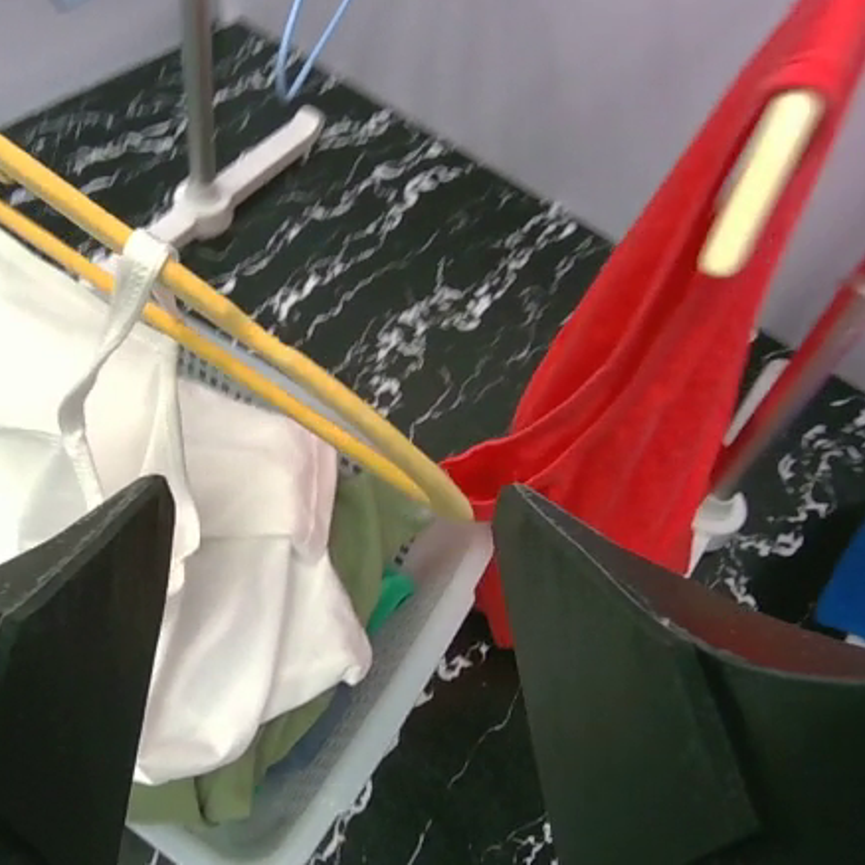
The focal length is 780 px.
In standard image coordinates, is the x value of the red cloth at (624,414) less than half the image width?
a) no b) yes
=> a
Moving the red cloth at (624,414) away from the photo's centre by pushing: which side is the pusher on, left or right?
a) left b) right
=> a
